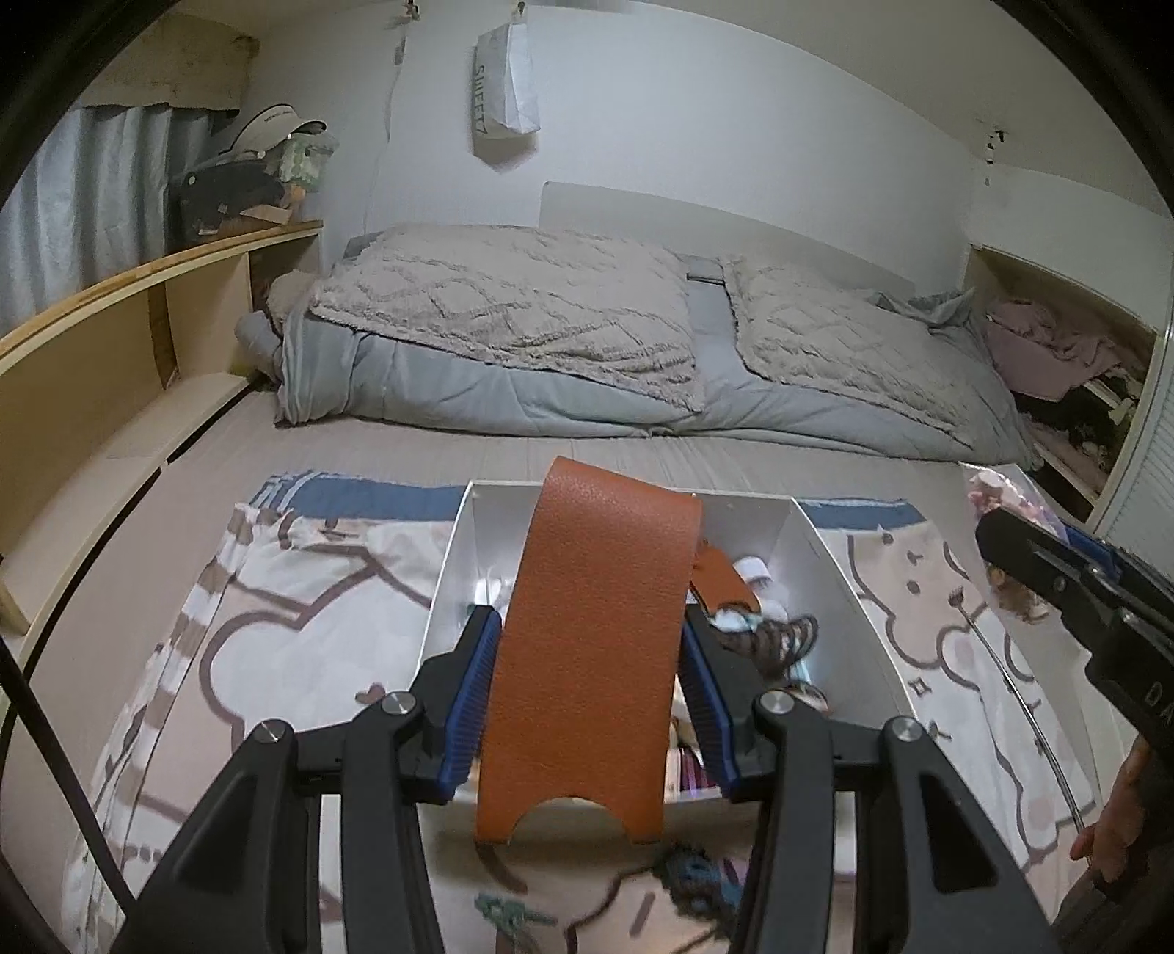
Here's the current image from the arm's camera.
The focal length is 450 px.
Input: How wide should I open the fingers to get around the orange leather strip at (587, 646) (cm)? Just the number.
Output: 4.2
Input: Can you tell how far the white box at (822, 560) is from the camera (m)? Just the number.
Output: 0.340
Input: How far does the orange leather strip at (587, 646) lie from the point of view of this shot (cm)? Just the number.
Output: 10.2
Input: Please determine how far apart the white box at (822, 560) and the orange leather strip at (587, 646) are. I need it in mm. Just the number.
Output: 312
